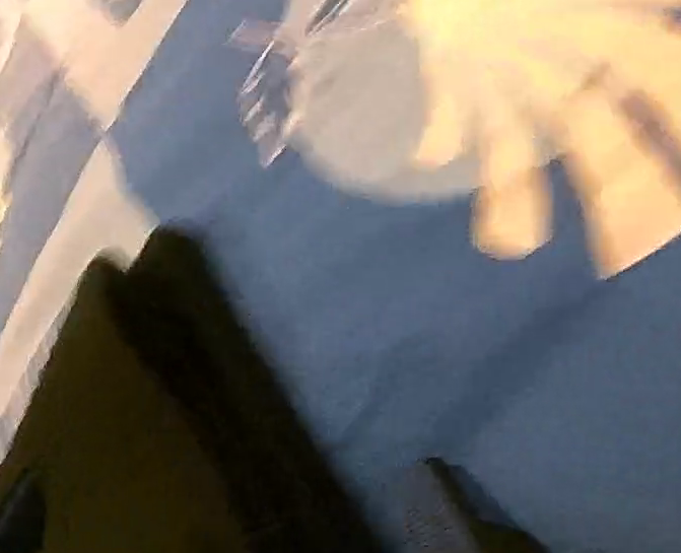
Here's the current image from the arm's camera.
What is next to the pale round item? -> A piece of clear, crinkled plastic is next to it on the left.
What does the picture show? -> A blurry close view of a blue and beige cloth surface, with a pale round item and clear crinkled plastic at the top and dark gripper parts at the bottom.
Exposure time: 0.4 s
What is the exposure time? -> The exposure time is 0.4 s.
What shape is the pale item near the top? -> It looks round.
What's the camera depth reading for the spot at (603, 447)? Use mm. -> about 83mm
